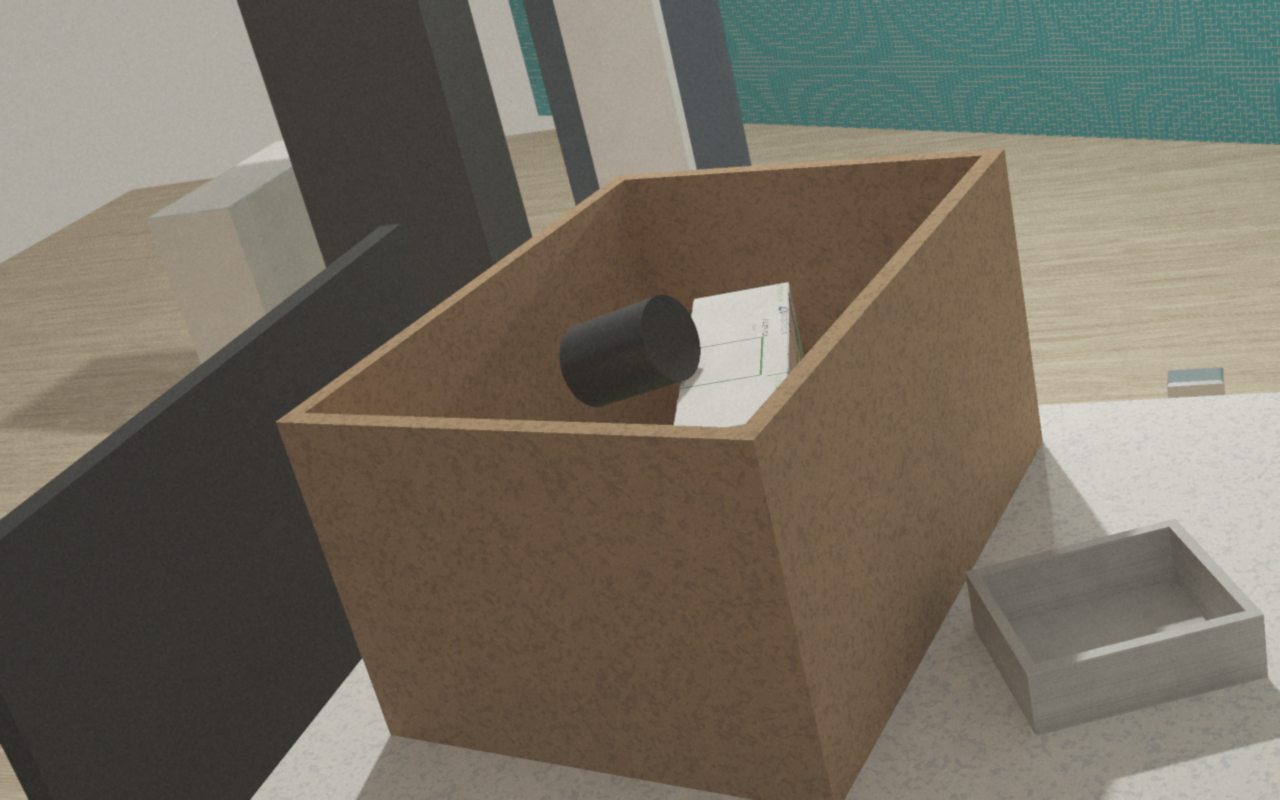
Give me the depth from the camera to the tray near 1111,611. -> Approximately 86.3 centimeters.
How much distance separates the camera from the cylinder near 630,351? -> Approximately 86.7 centimeters.
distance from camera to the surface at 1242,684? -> Approximately 78.5 centimeters.
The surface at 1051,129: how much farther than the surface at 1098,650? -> Approximately 357.7 centimeters.
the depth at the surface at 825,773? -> Approximately 75.6 centimeters.
